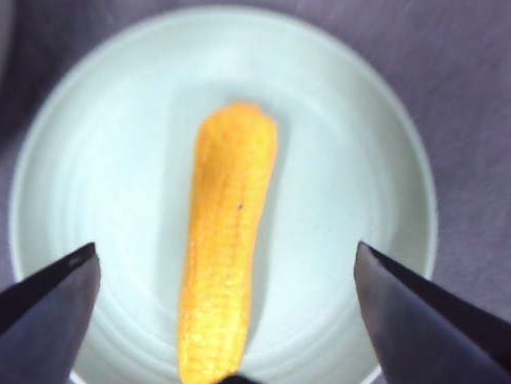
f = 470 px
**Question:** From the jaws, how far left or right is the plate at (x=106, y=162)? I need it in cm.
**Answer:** 6.3 cm to the left

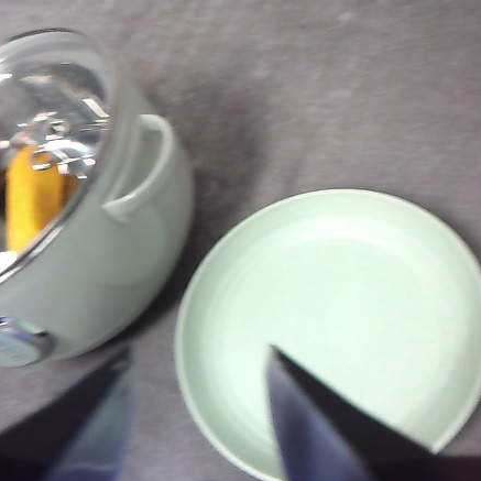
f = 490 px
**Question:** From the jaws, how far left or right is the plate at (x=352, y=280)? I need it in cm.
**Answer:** 10.6 cm to the right

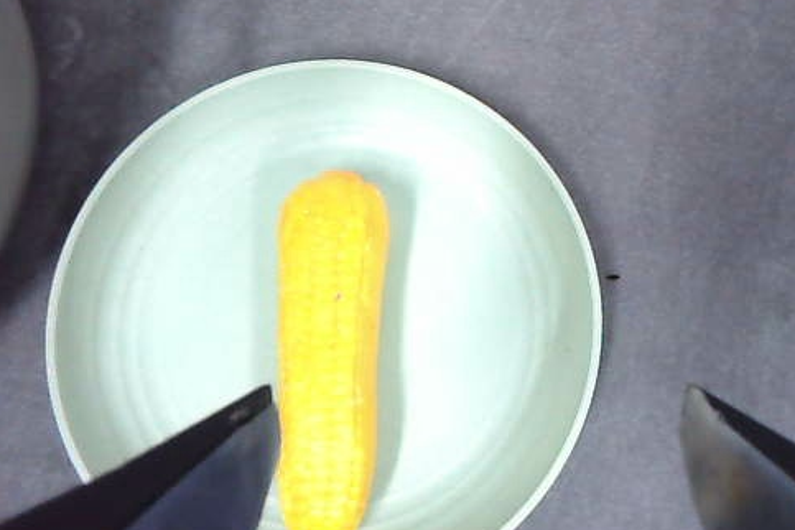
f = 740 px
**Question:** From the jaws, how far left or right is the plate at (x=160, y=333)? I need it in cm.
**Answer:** 12.4 cm to the left

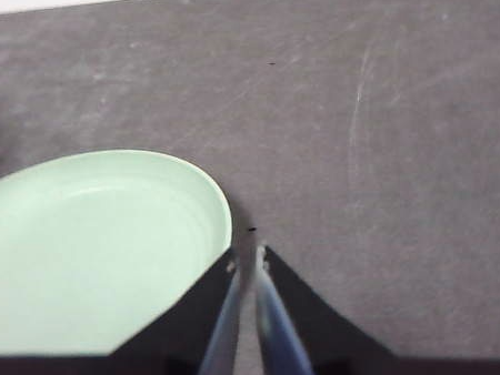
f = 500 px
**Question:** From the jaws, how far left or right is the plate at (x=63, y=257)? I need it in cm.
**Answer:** 11.2 cm to the left

